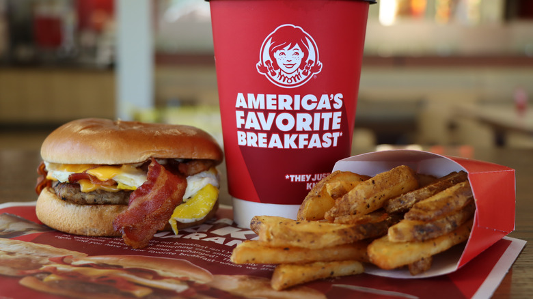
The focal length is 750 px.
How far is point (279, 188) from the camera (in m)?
0.446
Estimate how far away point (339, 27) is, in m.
0.433
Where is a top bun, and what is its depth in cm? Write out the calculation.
Position in the image: (126, 143)
Edge pixels: (44, 143), (219, 145)
Size in pixels = √((219 - 44)² + (145 - 143)²) = 175 px
Real size ≈ 10.5 cm
Depth = focal length · real size / size in pixels = 750 · 10.5 / 175 = 45.0 cm
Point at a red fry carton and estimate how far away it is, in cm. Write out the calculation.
Position in the image: (483, 190)
Edge pixels: (339, 160), (513, 229)
Size in pixels = √((513 - 339)² + (229 - 160)²) = 187 px
Real size ≈ 9.8 cm
Depth = focal length · real size / size in pixels = 750 · 9.8 / 187 = 39.3 cm
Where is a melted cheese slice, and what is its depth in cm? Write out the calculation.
Position in the image: (100, 173)
Edge pixels: (46, 170), (145, 179)
Size in pixels = √((145 - 46)² + (179 - 170)²) = 99 px
Real size ≈ 5.9 cm
Depth = focal length · real size / size in pixels = 750 · 5.9 / 99 = 44.7 cm
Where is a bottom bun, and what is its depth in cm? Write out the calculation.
Position in the image: (89, 216)
Edge pixels: (35, 212), (210, 218)
Size in pixels = √((210 - 35)² + (218 - 212)²) = 175 px
Real size ≈ 10.3 cm
Depth = focal length · real size / size in pixels = 750 · 10.3 / 175 = 44.1 cm
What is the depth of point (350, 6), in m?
0.434
